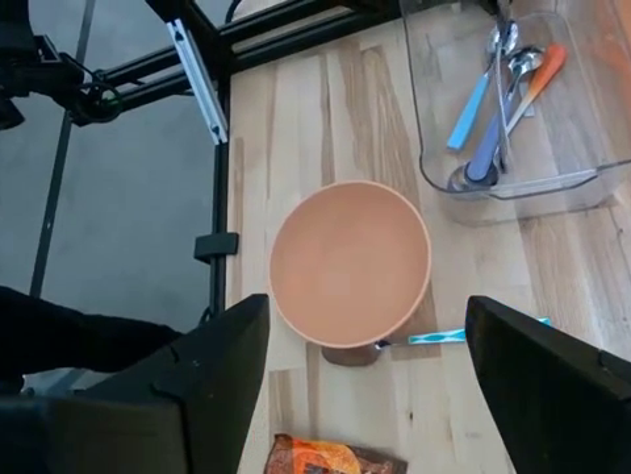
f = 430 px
Say the depth of the bowl at [349, 263].
A) 4.4 inches
B) 17.0 inches
C) 8.6 inches
-> B
Say the depth of the spot at pixel [404, 447].
A) 8.0 inches
B) 26.9 inches
C) 14.7 inches
-> C
Say the depth of the spot at pixel [371, 257].
A) 3.5 inches
B) 16.8 inches
C) 1.6 inches
D) 7.7 inches
-> B
